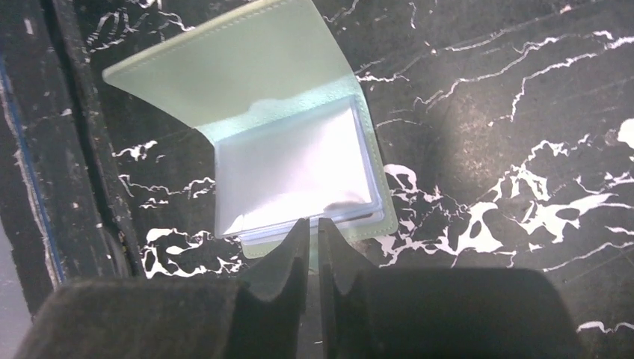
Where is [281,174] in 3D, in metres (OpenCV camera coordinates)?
(-0.020, -0.005, 0.182)

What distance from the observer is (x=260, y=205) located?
0.18 meters

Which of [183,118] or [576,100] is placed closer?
[576,100]

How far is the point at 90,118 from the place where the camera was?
257 mm

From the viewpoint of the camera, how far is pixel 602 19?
0.478 ft

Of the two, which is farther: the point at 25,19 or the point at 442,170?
the point at 25,19

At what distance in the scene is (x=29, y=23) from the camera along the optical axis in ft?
0.86

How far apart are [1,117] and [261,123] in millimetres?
260

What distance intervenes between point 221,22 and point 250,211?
10.0cm

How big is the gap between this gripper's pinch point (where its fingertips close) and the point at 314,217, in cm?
2.1

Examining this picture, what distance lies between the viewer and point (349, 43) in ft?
0.60

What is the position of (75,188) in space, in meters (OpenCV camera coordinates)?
(-0.204, 0.005, 0.271)

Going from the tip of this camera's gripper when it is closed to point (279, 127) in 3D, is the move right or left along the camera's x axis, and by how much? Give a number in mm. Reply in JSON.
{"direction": "left", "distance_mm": 20}

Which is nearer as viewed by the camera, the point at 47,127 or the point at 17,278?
the point at 47,127

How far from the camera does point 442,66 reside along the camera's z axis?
0.553ft

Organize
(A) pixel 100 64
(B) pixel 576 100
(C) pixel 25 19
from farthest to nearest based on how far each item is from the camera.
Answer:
1. (C) pixel 25 19
2. (A) pixel 100 64
3. (B) pixel 576 100

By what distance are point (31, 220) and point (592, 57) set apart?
1.375ft

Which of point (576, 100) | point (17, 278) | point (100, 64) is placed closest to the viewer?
point (576, 100)

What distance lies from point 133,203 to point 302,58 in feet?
0.60

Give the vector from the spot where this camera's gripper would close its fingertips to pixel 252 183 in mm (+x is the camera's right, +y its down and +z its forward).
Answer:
(-36, -19, 39)

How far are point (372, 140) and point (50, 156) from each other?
0.28 m

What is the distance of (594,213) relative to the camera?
0.16 meters

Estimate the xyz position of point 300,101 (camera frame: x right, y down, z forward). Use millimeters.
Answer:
(-9, -45, 178)

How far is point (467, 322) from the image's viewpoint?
3.1cm

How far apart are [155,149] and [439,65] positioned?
196 mm

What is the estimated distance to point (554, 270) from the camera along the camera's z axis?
164 mm

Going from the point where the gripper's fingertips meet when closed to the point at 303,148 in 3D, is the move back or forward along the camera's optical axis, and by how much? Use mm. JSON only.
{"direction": "forward", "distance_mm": 30}
